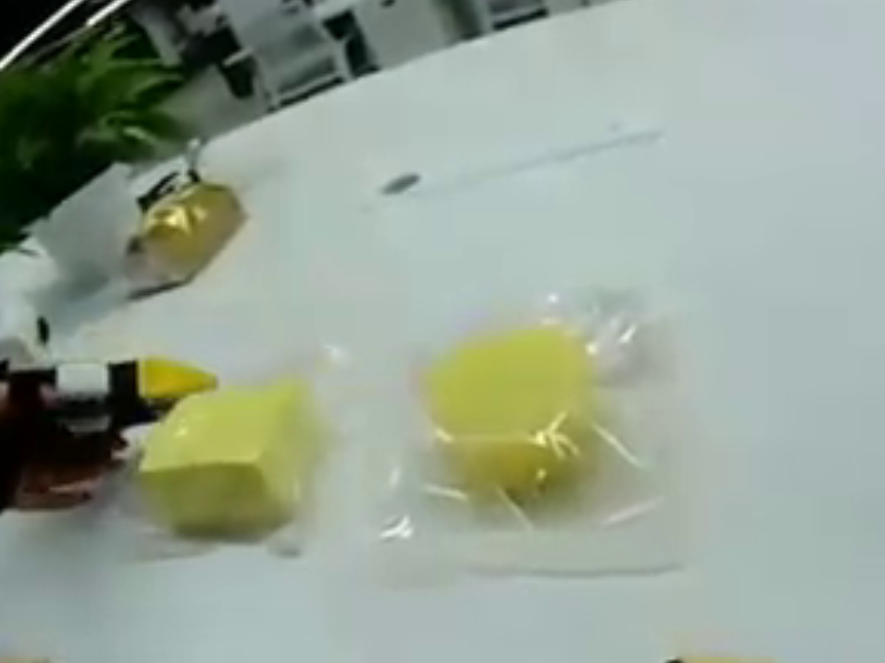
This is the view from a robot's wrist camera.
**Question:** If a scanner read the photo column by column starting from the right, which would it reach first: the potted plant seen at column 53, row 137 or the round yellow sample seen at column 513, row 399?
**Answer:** the round yellow sample

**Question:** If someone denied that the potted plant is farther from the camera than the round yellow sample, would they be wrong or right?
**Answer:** wrong

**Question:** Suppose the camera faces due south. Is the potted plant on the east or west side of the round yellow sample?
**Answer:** east

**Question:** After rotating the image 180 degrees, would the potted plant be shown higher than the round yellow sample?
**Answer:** no

